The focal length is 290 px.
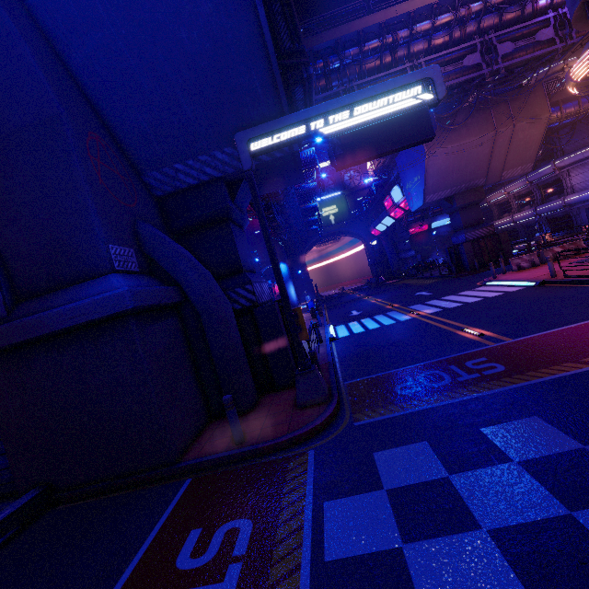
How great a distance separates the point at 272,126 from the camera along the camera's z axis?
7.55m

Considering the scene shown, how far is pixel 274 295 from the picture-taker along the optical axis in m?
41.3

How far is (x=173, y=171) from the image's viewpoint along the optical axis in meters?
9.39

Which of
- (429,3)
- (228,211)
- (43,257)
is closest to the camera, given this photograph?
(43,257)

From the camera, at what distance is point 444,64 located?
21.7 metres

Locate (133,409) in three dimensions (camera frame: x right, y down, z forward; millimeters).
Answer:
(-3519, 2531, 6453)

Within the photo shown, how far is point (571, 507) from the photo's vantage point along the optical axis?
10.6 ft

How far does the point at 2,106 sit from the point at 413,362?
12258mm

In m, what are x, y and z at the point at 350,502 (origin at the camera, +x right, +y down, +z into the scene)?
(0.79, 2.96, 4.18)

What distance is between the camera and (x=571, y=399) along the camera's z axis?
16.5ft

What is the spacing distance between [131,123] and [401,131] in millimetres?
7379

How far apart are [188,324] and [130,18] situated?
7487mm

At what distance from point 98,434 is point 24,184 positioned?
6.06 meters

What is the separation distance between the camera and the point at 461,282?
23578mm

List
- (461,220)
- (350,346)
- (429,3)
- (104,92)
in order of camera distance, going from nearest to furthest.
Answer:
(104,92), (350,346), (429,3), (461,220)

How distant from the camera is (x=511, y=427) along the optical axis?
4.79 meters

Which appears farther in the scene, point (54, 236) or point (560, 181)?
point (560, 181)

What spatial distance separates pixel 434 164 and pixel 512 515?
1098 inches

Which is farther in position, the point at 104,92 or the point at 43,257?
the point at 104,92

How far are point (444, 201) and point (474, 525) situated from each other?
30.7 meters

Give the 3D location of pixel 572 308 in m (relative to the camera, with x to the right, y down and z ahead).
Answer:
(9.12, 0.47, 9.65)

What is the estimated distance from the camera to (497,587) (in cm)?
269
